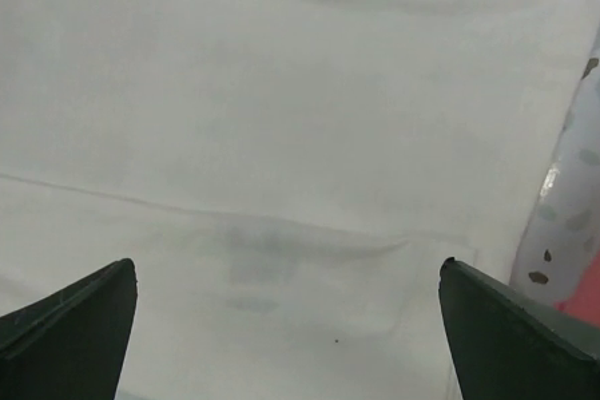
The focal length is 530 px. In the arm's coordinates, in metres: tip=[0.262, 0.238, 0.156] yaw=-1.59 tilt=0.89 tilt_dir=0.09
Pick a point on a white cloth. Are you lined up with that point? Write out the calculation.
White cloth: at (282, 95)
Where the gripper would land if lowered straight down: (325, 246)
Error right in the image ≈ -0.023 m
Error up in the image ≈ 0.083 m
Image right, in the arm's axes = (cos(yaw), sin(yaw)) = (cos(-1.59), sin(-1.59)) = (-0.019, -1.000)
Image up, in the arm's axes = (-sin(yaw), cos(yaw)) = (1.000, -0.019)
Move = error right × image right + error up × image up = -0.023 × (-0.019, -1.000) + 0.083 × (1.000, -0.019) = (0.083, 0.021) m
Target = tip + move = (0.262, 0.238) + (0.083, 0.021) = (0.345, 0.259) m
Length of the move = √(0.083² + 0.021²) = 0.086 m
Lined up (within 0.02 m)? 0.086 ≥ 0.02, so no
